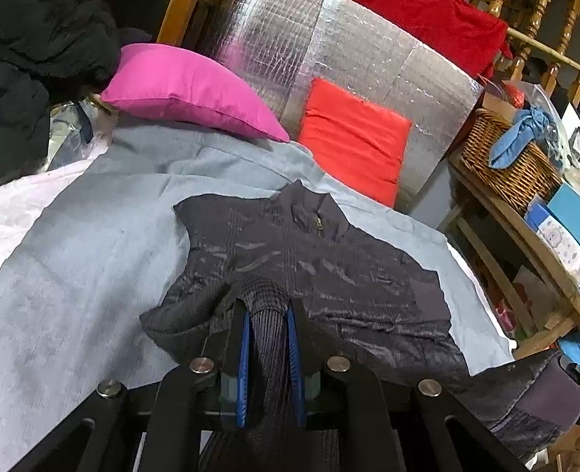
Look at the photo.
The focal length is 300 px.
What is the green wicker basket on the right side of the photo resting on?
The wicker basket is brown, not green, and it rests on a wooden shelf.
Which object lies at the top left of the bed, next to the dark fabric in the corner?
A pink pillow
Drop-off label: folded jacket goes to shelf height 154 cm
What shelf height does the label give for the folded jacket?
The label gives a shelf height of 154 cm.
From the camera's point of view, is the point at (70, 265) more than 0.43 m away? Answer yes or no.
no
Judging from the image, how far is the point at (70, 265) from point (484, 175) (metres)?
1.126 m
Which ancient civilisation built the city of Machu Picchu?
The Inca
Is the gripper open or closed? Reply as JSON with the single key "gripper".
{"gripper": "open"}
